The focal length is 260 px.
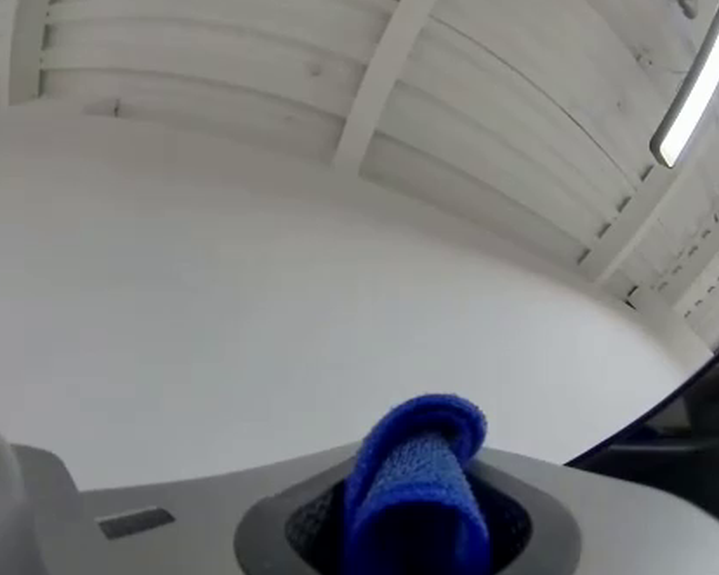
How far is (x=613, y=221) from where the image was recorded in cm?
118.1

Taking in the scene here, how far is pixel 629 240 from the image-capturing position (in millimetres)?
1100

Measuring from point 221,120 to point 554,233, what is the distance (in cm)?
176.3

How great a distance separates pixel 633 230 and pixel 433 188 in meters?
1.363

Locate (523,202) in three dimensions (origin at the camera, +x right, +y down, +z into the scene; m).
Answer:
(0.818, -0.452, 1.137)

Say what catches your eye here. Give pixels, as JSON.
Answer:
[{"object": "folded cloth", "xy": [415, 525]}]

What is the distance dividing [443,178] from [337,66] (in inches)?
24.79

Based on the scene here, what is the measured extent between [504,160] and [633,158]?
90.5 cm

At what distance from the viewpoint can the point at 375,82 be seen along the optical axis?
83.7 centimetres

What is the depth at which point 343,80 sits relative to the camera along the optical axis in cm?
88.1

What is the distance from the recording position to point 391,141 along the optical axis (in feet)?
3.295

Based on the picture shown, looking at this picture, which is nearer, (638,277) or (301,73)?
(301,73)

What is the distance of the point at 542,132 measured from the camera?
92.7 cm

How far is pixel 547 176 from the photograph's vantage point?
104.9 cm

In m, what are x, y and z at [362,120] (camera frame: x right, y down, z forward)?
(-0.010, -0.631, 0.916)

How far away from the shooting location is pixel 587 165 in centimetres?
99.3

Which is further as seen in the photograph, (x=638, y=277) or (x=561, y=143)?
(x=638, y=277)
